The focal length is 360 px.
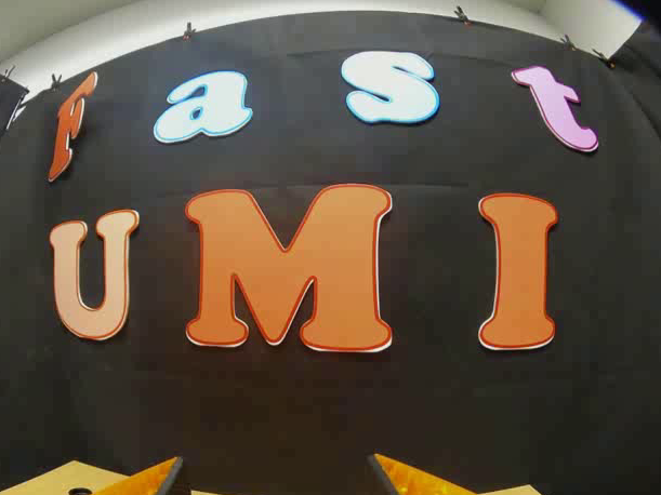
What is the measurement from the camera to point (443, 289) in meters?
0.54

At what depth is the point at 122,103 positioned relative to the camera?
25.02 inches

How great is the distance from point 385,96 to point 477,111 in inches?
7.18

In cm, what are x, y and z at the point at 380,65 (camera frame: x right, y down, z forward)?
(11.9, -43.3, 62.3)

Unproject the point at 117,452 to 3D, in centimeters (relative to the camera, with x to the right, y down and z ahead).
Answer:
(-45.7, 49.5, 52.2)

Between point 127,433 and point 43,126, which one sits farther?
point 43,126

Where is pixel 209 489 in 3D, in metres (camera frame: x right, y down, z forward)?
(-0.229, 0.548, 0.506)

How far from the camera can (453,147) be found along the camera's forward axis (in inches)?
22.96

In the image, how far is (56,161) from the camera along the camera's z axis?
0.62 metres

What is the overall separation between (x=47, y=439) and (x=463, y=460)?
3.043 ft

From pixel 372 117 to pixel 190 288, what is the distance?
0.48 metres

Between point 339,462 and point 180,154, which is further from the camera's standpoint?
point 180,154

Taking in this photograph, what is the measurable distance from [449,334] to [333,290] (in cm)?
21.1

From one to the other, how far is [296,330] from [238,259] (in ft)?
0.54

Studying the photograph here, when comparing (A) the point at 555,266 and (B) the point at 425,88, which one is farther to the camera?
(B) the point at 425,88

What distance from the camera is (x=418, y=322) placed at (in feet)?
1.77

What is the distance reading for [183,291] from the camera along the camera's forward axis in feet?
1.86

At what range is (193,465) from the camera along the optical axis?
0.52 metres

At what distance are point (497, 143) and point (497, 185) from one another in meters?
0.10

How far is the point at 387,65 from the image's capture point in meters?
0.62

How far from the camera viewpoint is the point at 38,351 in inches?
21.16
